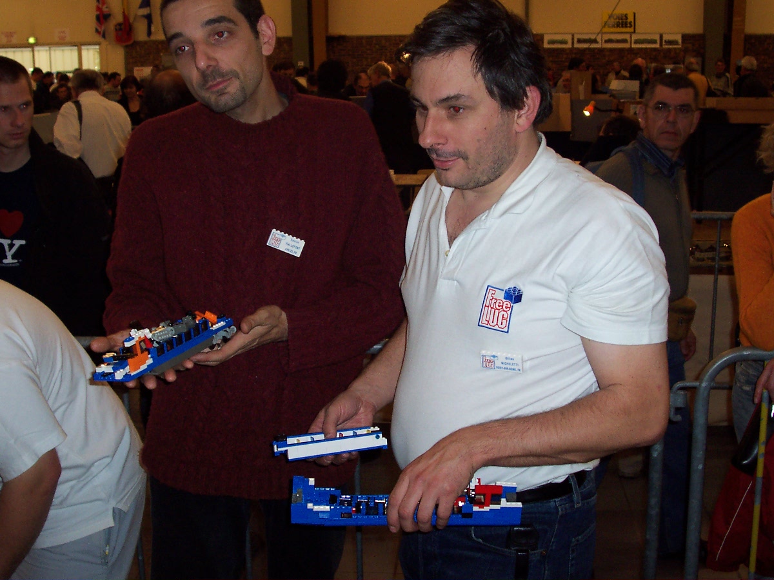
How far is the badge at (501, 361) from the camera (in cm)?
153.0
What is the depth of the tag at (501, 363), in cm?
153.0
